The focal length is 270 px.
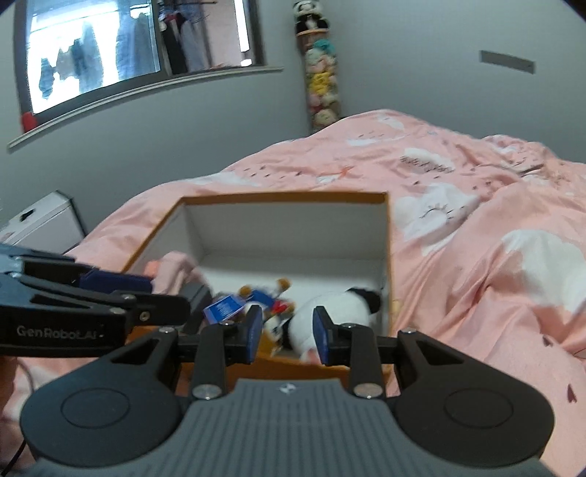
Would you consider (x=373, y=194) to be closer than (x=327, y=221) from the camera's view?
Yes

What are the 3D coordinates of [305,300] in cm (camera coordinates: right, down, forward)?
(2.0, 6.8, 35.1)

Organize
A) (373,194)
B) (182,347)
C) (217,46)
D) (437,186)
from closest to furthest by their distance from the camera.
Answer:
(182,347), (373,194), (437,186), (217,46)

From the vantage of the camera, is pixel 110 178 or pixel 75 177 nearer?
pixel 75 177

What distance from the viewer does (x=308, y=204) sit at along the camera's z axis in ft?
1.140

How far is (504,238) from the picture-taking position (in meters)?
0.220

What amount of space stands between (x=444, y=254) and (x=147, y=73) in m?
1.789

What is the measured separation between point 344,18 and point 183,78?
1422 millimetres

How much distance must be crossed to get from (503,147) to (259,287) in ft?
3.601

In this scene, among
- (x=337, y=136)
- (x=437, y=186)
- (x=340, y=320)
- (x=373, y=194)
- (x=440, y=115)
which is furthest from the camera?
(x=440, y=115)

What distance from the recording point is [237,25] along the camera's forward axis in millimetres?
2037

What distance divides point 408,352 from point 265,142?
6.767 feet

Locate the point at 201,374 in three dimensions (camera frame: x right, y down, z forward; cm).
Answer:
(-2.3, 3.3, 6.3)

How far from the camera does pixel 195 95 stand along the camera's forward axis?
141.7cm

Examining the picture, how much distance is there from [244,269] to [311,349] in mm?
205

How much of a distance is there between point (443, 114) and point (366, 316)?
2.019 m

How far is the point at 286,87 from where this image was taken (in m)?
1.929

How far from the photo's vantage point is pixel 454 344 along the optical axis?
183mm

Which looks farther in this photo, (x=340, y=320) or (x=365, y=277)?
(x=365, y=277)

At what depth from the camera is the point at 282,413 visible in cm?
4.8

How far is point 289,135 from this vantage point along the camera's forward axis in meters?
2.119

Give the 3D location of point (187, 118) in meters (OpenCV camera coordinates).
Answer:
(-0.615, -0.772, 1.431)

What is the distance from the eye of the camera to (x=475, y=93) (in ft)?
4.479
